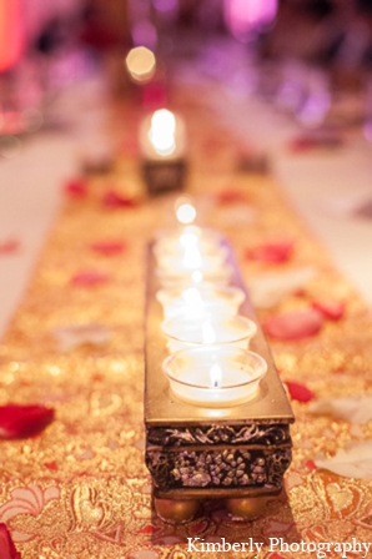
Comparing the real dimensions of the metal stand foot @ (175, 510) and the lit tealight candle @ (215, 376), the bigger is the lit tealight candle.
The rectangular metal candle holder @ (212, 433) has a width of 6.9 centimeters.
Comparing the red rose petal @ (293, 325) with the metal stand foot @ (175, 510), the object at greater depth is the red rose petal.
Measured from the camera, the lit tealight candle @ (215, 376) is 51.7 centimeters away.
